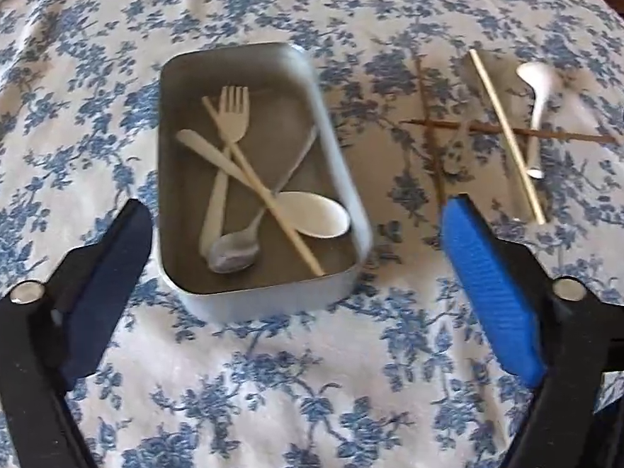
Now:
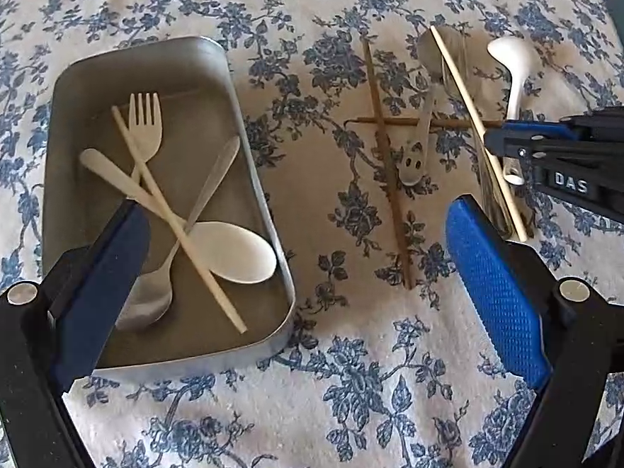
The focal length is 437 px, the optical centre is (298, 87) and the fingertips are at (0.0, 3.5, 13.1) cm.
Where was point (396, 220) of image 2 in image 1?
[440, 200]
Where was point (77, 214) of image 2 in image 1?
[174, 182]
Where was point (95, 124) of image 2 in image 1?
[185, 110]
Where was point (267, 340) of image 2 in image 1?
[336, 288]
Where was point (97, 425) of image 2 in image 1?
[183, 360]
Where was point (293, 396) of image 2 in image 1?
[355, 335]
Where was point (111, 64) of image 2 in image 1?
[207, 60]
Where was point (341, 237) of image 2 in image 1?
[396, 210]
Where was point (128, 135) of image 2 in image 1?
[219, 120]
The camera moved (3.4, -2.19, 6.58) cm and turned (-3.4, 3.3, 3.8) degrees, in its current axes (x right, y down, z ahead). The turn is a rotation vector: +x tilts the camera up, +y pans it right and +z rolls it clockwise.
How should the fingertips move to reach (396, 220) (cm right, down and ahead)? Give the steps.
In image 1: (440, 200)
Lens distortion: small
Corrected for the turn = (440, 200) rotated by (3.4, -3.3, -3.8) degrees = (417, 163)
Disparity in y = 163 − 220 = -57 px
Pixels from centre = 163 − 87 = 76 px
Depth = (focal length × move down − pixels from centre × move ahead) / disparity = (437 × (-2.19) − 76 × 6.58) / (-57) = (-957.03 − 500.08) / (-57) = -1457.11 / (-57) = 25.6 cm
Right of the camera ≈ 6.0 cm
Down from the camera ≈ 8.2 cm
From the fingertips = (right, down, depth) − fingertips = (6.0, 8.2, 25.6) − (0.0, 3.5, 13.1) = (6.0, 4.7, 12.5) cm
Between the fingers? no
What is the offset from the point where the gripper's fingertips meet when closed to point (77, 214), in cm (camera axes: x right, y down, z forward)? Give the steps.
In image 1: (174, 182)
Lens distortion: too large to triangulate
Estimated depth ≈ 24.1 cm
Right of the camera ≈ -13.9 cm
Down from the camera ≈ 8.0 cm
From the fingertips = (right, down, depth) − fingertips = (-13.9, 8.0, 24.1) − (0.0, 3.5, 13.1) = (-13.9, 4.5, 11.0) cm
Between the fingers? no
